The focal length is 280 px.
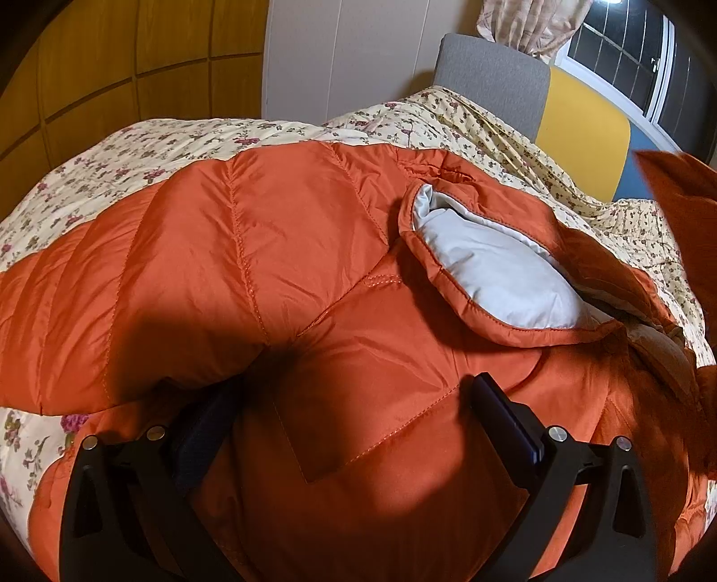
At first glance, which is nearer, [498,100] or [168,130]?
[168,130]

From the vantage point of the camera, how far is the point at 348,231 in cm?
13.6

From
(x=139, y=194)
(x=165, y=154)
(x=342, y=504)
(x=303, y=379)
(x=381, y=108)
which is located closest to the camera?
(x=342, y=504)

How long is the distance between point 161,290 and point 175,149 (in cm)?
32.9

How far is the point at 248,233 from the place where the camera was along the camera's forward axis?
11.6cm

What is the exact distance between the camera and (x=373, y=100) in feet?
3.477

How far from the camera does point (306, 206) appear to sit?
0.136 metres

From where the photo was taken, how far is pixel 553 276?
11.3cm

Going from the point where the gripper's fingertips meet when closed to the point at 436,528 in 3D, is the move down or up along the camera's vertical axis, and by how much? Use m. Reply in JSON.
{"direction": "down", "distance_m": 0.043}

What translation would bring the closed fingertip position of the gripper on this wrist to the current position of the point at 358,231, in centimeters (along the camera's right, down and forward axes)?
(0.0, -6.9, 0.9)

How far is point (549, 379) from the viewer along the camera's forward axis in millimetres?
103

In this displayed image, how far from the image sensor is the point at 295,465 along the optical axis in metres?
0.078

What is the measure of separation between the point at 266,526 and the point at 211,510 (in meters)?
0.021

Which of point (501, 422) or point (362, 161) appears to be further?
point (362, 161)

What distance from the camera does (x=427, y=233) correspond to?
12.4 centimetres

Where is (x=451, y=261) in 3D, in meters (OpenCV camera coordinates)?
(0.038, -0.016, 0.110)

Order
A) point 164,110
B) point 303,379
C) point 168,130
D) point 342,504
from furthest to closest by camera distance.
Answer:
point 164,110 > point 168,130 > point 303,379 > point 342,504

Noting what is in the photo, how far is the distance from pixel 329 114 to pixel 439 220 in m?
1.403

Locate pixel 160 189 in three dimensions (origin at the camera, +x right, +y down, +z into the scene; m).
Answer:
(-0.123, -0.068, 0.128)

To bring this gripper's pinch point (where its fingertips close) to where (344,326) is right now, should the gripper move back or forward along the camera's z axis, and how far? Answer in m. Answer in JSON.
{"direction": "back", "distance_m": 0.026}

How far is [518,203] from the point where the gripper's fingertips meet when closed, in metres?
0.150

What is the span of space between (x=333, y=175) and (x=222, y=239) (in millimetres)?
88

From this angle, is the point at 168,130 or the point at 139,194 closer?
the point at 139,194

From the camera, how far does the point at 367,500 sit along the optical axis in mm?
72

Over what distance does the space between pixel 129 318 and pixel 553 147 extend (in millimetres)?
1044

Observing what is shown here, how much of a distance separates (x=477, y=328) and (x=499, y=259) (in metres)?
0.038

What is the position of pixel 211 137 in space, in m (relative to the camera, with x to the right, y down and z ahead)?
(-0.201, -0.221, 0.291)
